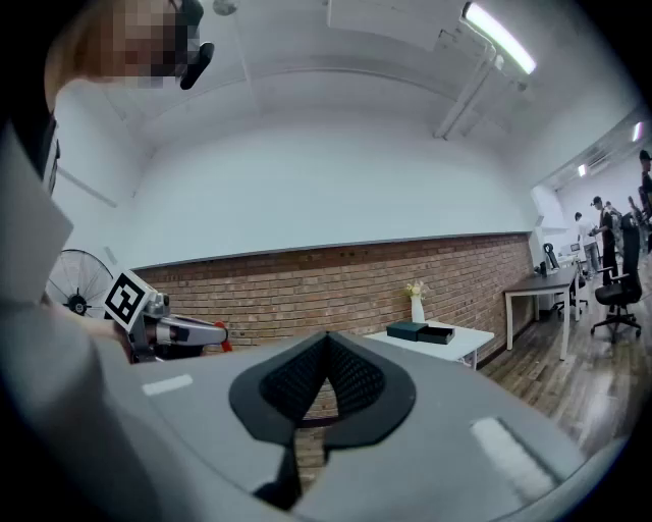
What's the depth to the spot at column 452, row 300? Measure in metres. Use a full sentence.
From where the picture was taken, the spot at column 452, row 300 is about 1.151m away.
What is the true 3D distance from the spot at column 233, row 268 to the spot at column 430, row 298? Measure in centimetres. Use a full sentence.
The actual distance between the spot at column 233, row 268 and the spot at column 430, row 298 is close to 164.5cm.
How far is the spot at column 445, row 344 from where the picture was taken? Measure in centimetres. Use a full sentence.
From the viewpoint of this photo, the spot at column 445, row 344 is 62.1cm away.
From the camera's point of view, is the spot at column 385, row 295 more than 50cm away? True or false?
true
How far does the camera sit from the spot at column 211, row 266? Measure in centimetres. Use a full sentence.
The spot at column 211, row 266 lies at roughly 111.0cm from the camera.
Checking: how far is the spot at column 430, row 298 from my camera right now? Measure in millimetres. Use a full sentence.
Measured from the camera, the spot at column 430, row 298 is 1146mm away.
